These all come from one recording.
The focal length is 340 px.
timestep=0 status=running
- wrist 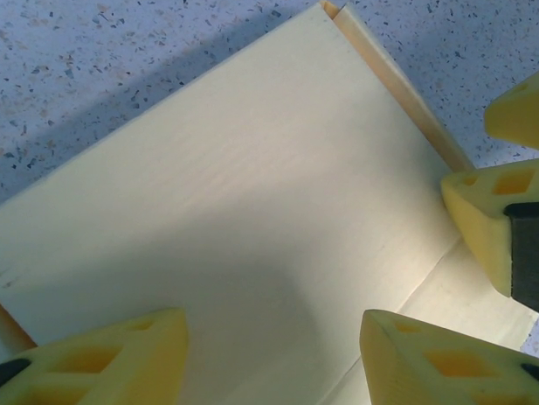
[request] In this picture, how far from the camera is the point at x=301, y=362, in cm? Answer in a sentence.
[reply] From the viewpoint of this photo, the point at x=301, y=362 is 10.2 centimeters away.
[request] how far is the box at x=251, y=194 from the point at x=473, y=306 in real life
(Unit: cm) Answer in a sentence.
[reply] The segment joining the point at x=473, y=306 and the box at x=251, y=194 has a length of 9.2 centimeters.
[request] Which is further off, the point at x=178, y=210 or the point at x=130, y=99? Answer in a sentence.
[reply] Comparing the point at x=130, y=99 and the point at x=178, y=210, the more distant object is the point at x=130, y=99.
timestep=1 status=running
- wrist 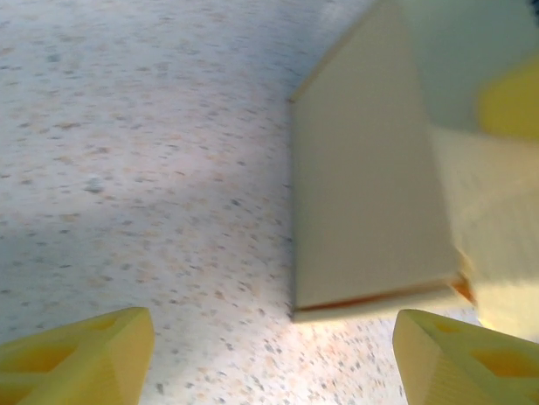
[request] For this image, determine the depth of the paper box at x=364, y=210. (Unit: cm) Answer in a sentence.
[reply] Along the camera's viewing axis, the paper box at x=364, y=210 is 15.0 centimeters out.
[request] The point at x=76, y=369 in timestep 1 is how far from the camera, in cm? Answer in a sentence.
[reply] The z-distance from the camera to the point at x=76, y=369 in timestep 1 is 6.1 centimeters.
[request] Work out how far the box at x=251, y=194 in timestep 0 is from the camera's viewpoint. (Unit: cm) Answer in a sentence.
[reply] Judging by eye, the box at x=251, y=194 in timestep 0 is 10.6 centimeters from the camera.
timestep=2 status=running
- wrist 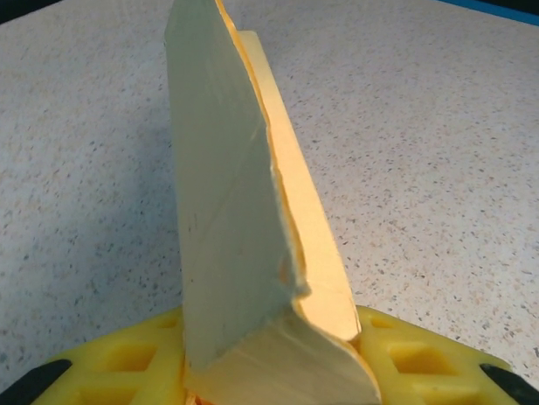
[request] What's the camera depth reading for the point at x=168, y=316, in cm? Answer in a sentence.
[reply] The point at x=168, y=316 is at a depth of 8.5 centimeters.
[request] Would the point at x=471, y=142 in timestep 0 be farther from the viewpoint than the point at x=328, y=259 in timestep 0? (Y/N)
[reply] Y
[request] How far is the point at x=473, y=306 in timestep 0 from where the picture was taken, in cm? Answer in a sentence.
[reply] The depth of the point at x=473, y=306 in timestep 0 is 12.3 centimeters.
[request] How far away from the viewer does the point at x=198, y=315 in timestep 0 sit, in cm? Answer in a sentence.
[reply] The point at x=198, y=315 in timestep 0 has a depth from the camera of 9.6 centimeters.
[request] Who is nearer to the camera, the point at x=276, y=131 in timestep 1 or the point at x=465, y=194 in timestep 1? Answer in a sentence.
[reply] Comparing the point at x=276, y=131 in timestep 1 and the point at x=465, y=194 in timestep 1, the smaller distance from the camera belongs to the point at x=465, y=194 in timestep 1.
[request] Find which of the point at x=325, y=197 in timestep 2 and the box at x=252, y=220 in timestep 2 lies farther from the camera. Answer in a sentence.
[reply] Comparing the point at x=325, y=197 in timestep 2 with the box at x=252, y=220 in timestep 2, the object at greater depth is the point at x=325, y=197 in timestep 2.
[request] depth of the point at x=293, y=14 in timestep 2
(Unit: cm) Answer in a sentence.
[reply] Measured from the camera, the point at x=293, y=14 in timestep 2 is 45.6 centimeters away.
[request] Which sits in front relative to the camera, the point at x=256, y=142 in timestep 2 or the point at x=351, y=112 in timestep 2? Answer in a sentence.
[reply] Of the point at x=256, y=142 in timestep 2 and the point at x=351, y=112 in timestep 2, the shallower in depth is the point at x=256, y=142 in timestep 2.
